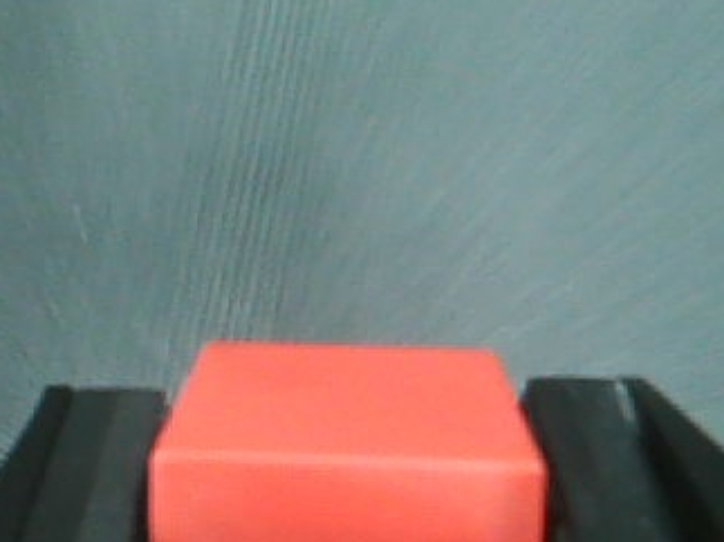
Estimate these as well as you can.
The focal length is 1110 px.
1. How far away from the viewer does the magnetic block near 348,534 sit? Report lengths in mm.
I'd estimate 96 mm.
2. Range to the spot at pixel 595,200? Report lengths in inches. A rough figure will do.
Somewhere near 9 in.
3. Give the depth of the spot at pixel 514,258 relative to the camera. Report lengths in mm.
That's 232 mm.
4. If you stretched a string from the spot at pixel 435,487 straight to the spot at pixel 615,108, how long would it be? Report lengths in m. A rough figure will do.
0.16 m or so.
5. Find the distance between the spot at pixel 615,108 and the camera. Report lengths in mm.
Estimated at 239 mm.
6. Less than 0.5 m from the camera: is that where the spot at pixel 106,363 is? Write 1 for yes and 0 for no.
1
